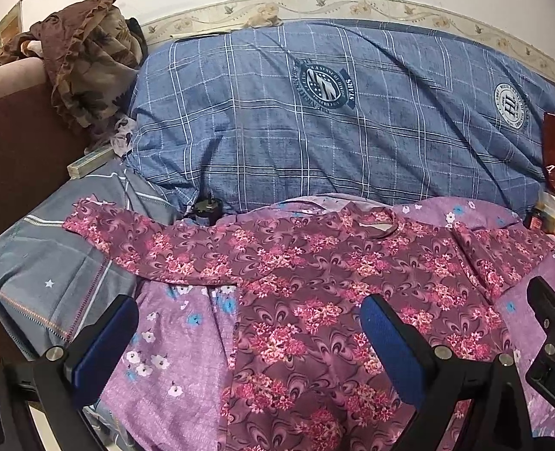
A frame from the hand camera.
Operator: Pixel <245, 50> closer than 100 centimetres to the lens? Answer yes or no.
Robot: Yes.
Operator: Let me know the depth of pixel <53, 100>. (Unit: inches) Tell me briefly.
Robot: From the viewpoint of this photo, pixel <53, 100> is 16.0 inches away.
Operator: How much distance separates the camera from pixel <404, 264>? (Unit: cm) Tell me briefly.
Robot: In camera coordinates, pixel <404, 264> has a depth of 41.0 centimetres.
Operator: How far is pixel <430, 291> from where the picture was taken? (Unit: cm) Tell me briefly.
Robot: Along the camera's viewing axis, pixel <430, 291> is 35.8 centimetres out.
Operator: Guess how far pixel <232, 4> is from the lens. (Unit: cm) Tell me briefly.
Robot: From the viewpoint of this photo, pixel <232, 4> is 61.9 centimetres away.
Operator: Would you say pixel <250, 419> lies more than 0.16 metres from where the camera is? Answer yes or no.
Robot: Yes.
